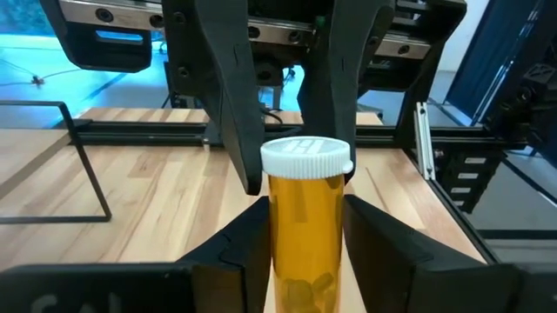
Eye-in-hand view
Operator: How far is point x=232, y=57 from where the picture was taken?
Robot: 9.5 centimeters
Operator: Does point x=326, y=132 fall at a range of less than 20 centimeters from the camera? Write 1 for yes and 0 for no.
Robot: 1
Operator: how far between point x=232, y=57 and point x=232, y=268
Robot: 6.8 centimeters
